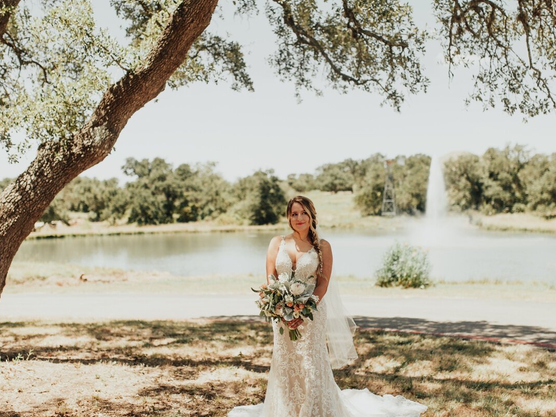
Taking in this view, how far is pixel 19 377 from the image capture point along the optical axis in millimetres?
5600

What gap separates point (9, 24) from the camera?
787cm

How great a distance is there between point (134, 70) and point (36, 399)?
353 cm

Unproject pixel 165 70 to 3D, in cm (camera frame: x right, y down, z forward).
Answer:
(-125, -154, 605)

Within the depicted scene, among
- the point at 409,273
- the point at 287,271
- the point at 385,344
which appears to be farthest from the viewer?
the point at 409,273

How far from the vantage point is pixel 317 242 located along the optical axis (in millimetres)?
4444

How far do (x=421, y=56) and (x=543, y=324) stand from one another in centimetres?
536

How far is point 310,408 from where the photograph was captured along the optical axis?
172 inches

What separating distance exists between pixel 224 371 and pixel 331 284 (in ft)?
6.95

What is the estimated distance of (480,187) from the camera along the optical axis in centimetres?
6374

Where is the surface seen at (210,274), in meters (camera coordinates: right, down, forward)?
(-2.82, 2.79, 22.30)

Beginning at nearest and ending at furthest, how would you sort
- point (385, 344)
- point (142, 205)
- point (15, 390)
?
point (15, 390) → point (385, 344) → point (142, 205)

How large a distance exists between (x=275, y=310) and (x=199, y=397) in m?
1.76

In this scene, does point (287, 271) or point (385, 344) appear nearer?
point (287, 271)

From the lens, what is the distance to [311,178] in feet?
233

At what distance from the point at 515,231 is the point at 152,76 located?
155ft

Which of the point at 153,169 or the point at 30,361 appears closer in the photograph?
the point at 30,361

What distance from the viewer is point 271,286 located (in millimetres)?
4317

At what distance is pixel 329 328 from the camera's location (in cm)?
495

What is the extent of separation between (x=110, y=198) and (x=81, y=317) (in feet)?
175

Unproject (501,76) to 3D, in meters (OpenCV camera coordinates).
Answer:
(3.74, -2.21, 8.79)

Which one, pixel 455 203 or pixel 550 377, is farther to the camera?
pixel 455 203

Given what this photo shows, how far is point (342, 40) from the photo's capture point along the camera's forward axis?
31.3 feet
